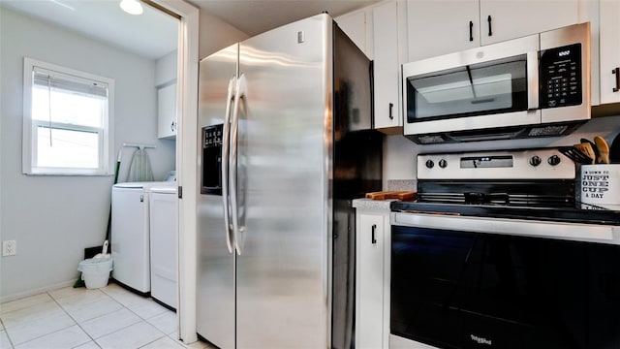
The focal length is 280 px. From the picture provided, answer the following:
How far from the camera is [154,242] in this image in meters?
2.32

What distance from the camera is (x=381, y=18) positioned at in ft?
5.60

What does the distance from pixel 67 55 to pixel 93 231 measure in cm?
172

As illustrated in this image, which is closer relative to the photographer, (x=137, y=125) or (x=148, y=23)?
(x=148, y=23)

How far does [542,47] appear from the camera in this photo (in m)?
1.21

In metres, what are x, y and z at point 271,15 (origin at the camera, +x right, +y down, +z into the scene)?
(-0.27, -1.13, 1.97)

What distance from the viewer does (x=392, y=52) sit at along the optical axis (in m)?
1.66

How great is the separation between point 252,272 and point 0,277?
7.92 feet

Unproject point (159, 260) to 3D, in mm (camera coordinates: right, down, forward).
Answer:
(-1235, 703, 2268)

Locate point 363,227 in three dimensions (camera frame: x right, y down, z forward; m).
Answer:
(0.28, 0.28, 1.46)

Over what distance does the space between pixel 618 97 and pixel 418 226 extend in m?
0.97

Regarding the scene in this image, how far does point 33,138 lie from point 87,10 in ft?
4.03

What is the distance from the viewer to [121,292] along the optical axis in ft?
8.30

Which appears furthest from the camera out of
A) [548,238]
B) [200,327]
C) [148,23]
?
[148,23]

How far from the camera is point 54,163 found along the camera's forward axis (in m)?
2.62

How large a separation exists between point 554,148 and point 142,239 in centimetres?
295

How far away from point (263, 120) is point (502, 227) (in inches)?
46.0

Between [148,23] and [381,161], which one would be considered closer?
[381,161]

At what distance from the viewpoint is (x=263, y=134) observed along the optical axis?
142cm

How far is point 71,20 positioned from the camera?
96.8 inches

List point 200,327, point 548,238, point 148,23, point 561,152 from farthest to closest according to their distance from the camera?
point 148,23 > point 200,327 > point 561,152 > point 548,238

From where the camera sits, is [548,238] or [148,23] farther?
[148,23]

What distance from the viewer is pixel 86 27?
8.39ft
